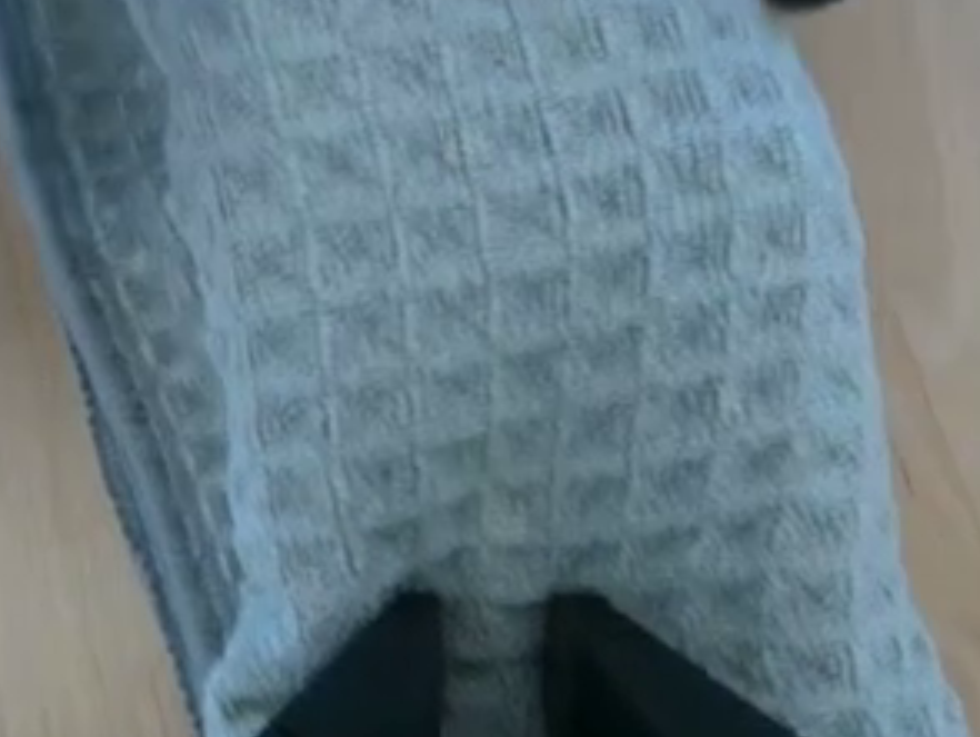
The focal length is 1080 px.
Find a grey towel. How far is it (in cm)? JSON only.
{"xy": [521, 321], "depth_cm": 9.9}
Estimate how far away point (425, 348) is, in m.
0.10
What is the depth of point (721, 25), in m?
0.10
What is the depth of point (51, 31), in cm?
13.6
